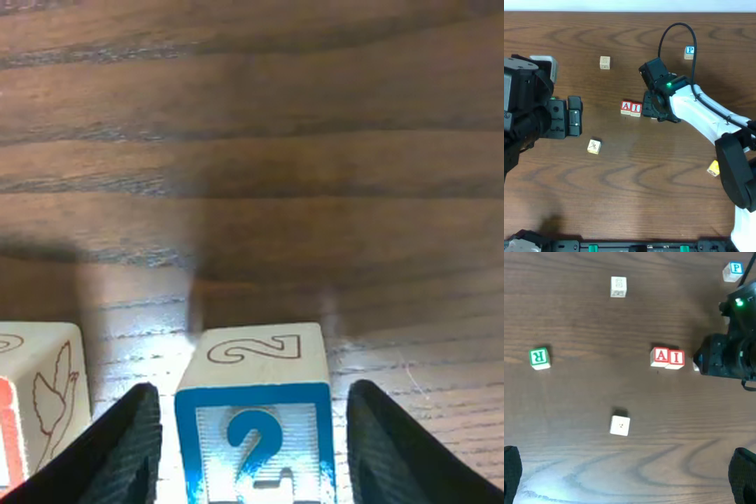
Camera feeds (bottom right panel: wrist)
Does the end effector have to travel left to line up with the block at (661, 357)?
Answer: no
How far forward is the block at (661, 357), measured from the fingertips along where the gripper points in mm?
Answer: 336
